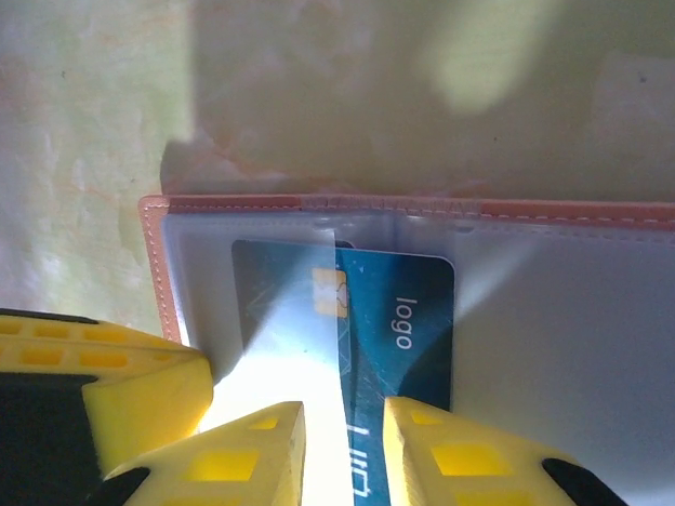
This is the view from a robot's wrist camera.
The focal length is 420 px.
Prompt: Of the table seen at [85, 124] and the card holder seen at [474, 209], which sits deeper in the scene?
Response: table

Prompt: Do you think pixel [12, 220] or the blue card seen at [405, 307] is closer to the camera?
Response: blue card seen at [405, 307]

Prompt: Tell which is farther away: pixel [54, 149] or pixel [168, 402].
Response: pixel [54, 149]

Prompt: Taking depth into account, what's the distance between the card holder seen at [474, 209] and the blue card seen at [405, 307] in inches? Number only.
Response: 1.0

